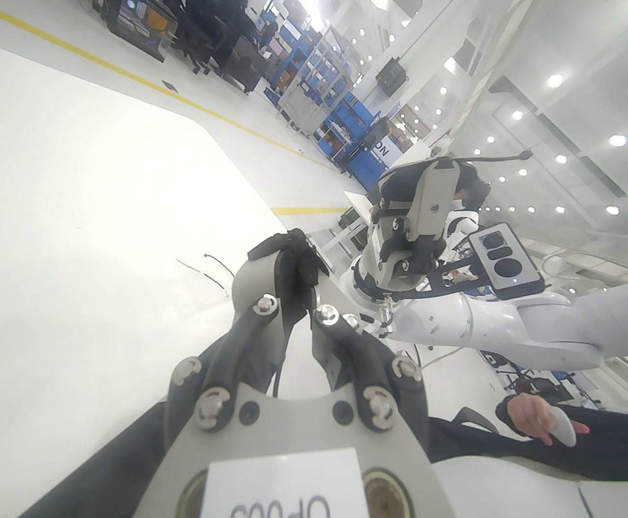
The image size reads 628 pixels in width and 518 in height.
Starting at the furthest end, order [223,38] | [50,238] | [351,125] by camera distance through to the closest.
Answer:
[351,125], [223,38], [50,238]

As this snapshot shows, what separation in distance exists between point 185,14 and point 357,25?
404.1cm

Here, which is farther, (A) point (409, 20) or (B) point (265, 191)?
(A) point (409, 20)

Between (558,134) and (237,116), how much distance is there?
6024 mm

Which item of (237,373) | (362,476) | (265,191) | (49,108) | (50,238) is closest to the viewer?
(362,476)

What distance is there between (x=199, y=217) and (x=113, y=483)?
0.365 metres

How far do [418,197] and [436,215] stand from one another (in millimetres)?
17

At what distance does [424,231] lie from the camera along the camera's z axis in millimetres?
154

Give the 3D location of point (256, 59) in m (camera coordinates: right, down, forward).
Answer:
(-0.735, -3.188, 3.523)

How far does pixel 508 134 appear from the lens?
518.5cm

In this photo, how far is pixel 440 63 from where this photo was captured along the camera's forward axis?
4695 millimetres

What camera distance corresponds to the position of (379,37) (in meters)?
4.817

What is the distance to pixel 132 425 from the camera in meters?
0.204

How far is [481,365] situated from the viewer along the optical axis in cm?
394.3

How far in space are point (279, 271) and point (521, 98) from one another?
7039 millimetres

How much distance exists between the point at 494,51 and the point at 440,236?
673.4 cm

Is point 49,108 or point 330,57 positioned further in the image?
point 330,57

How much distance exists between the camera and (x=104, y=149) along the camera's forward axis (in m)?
0.367

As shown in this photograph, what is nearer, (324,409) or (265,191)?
(324,409)

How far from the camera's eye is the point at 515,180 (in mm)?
5441

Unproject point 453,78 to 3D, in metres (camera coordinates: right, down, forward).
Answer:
(3.556, -4.215, 5.141)

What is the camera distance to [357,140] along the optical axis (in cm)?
536.6

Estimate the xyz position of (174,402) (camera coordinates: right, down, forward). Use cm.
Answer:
(-3.8, 4.3, 6.5)
